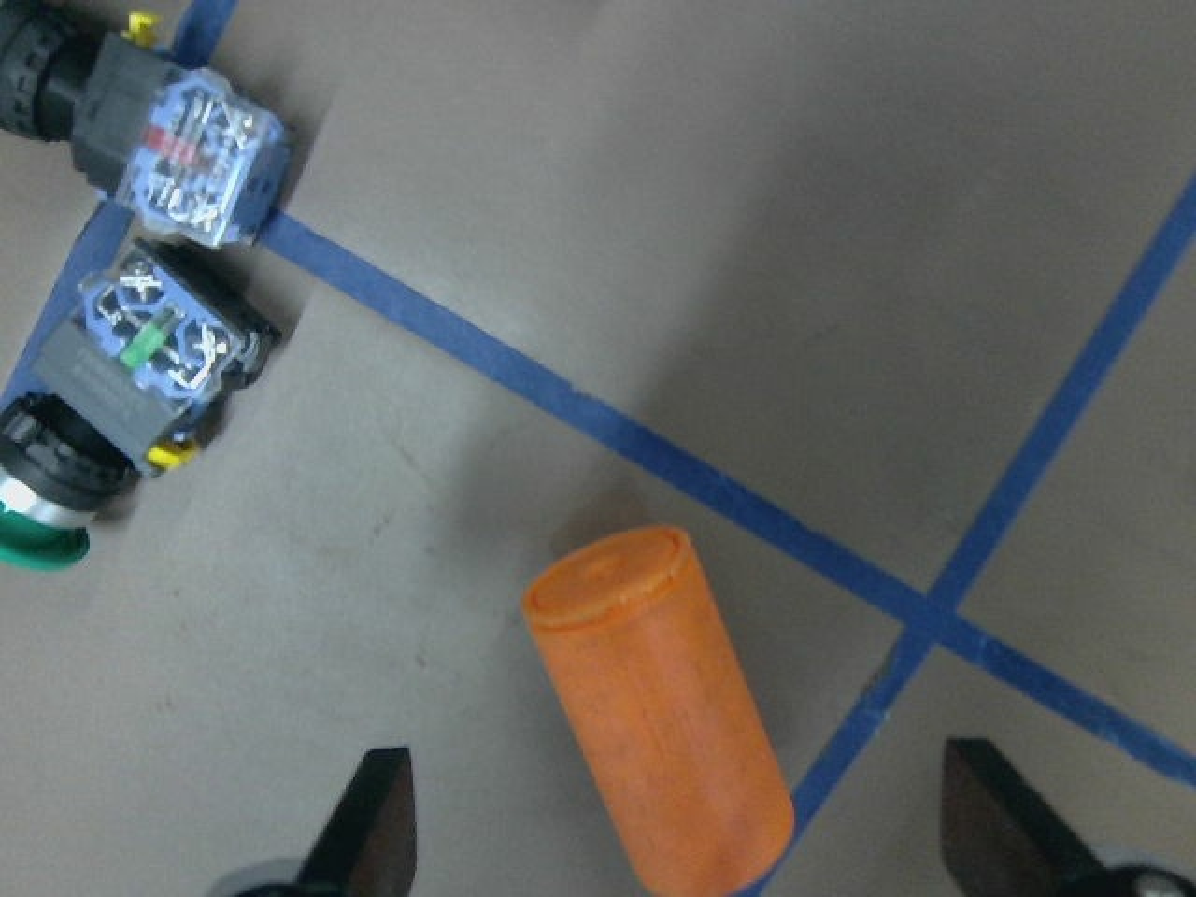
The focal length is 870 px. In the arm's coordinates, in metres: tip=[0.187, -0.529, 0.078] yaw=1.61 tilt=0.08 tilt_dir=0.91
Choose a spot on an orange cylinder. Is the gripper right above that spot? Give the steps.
Orange cylinder: pixel (625, 621)
Spot straight below the gripper: (646, 666)
Offset right in the image ≈ -0.005 m
Offset up in the image ≈ 0.011 m
Image right, in the arm's axes = (cos(yaw), sin(yaw)) = (cos(1.61), sin(1.61)) = (-0.039, 0.999)
Image up, in the arm's axes = (-sin(yaw), cos(yaw)) = (-0.999, -0.039)
Move = offset right · image right + offset up · image up = -0.005 · (-0.039, 0.999) + 0.011 · (-0.999, -0.039) = (-0.011, -0.005) m
New position = tip + move = (0.187, -0.529) + (-0.011, -0.005) = (0.176, -0.534) m
Length of the move = √((-0.011)² + (-0.005)²) = 0.012 m
Lined up (within 0.02 m)? 0.012 < 0.02, so yes
